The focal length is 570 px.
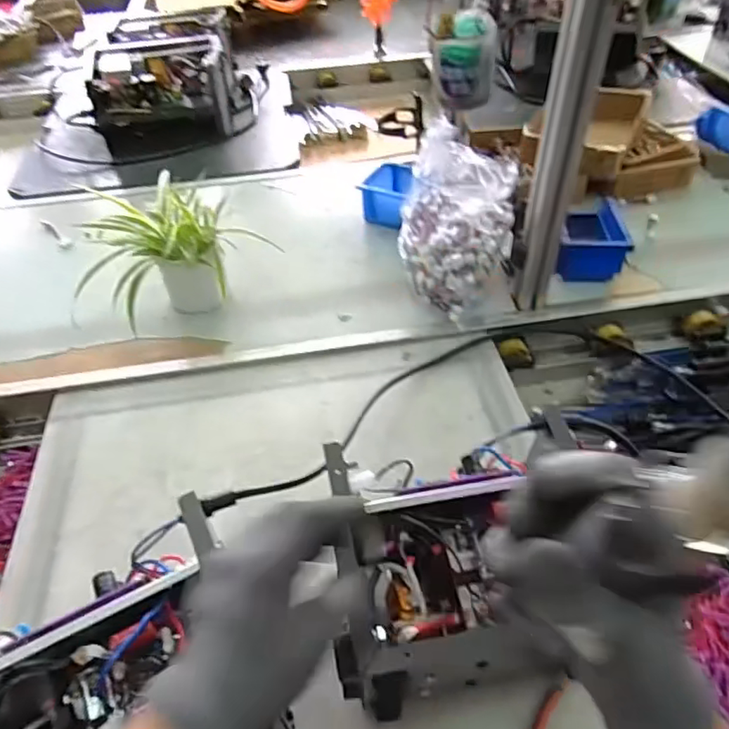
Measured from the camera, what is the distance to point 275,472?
66.6cm

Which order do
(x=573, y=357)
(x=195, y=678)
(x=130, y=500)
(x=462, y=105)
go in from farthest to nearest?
(x=573, y=357) > (x=130, y=500) > (x=462, y=105) > (x=195, y=678)

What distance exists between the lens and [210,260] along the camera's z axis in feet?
2.618

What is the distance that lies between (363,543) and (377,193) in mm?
617

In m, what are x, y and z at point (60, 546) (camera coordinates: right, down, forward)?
(-0.327, 0.196, 0.613)

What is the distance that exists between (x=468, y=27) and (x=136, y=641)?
1.965 ft

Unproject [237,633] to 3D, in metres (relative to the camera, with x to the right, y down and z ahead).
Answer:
(-0.065, 0.138, 0.292)

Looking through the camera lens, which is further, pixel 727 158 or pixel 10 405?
pixel 727 158

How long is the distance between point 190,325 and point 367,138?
800mm

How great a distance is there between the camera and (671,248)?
0.950 m

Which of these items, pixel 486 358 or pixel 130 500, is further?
pixel 486 358

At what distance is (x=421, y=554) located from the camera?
44.1 cm

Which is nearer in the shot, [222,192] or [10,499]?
[10,499]

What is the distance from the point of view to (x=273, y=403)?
0.731 m

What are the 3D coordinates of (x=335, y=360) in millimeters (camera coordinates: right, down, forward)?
(-39, -6, 781)

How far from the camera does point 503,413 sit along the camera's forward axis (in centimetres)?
70.7

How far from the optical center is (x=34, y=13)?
1.840 meters

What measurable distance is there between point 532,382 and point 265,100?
1021 mm

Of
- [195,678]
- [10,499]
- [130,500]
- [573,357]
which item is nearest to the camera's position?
[195,678]

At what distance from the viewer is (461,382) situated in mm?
757

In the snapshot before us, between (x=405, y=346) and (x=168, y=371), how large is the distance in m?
0.328

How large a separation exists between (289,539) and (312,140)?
4.139 ft

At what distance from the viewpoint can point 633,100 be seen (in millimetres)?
1057
